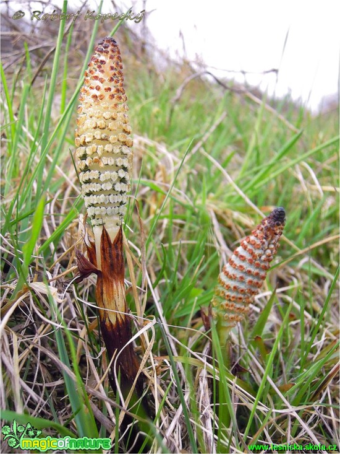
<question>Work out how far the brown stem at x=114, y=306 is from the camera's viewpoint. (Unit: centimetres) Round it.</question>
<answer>Somewhere near 14 cm.</answer>
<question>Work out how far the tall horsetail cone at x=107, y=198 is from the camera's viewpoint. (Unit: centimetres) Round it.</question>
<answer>Somewhere near 14 cm.</answer>
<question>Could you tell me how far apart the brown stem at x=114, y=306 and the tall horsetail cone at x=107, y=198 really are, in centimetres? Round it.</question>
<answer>It's about 3 cm.</answer>
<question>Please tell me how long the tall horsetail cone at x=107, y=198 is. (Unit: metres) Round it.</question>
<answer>It's about 0.10 m long.</answer>
